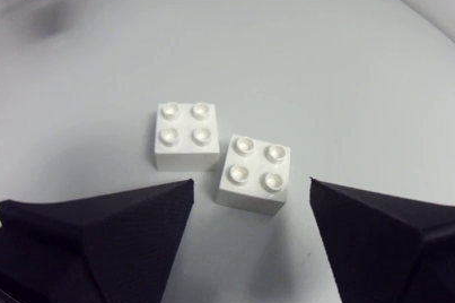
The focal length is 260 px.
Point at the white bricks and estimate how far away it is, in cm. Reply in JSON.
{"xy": [185, 137], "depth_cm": 12.4}
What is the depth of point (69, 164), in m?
0.115
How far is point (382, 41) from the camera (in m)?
0.303
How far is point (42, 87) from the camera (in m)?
0.141
